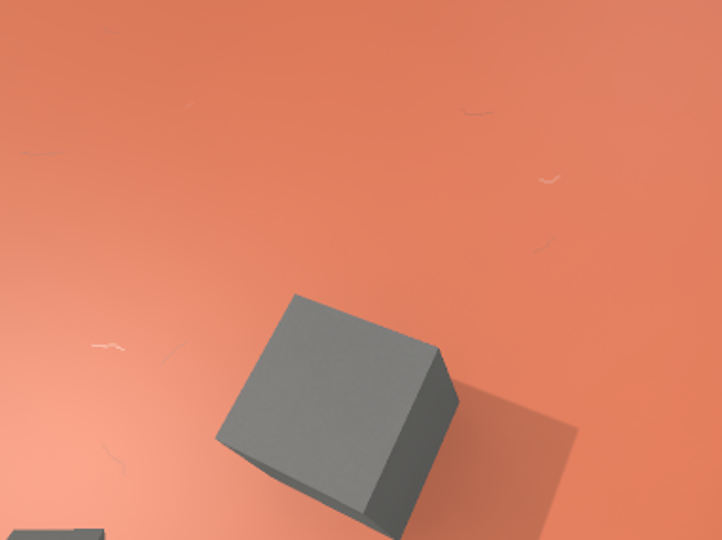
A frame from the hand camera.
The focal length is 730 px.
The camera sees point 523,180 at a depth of 155 millimetres.
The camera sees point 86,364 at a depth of 160 millimetres.
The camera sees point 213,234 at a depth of 168 millimetres.
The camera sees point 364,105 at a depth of 176 millimetres.
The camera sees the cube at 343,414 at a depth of 112 millimetres.
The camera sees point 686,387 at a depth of 128 millimetres.
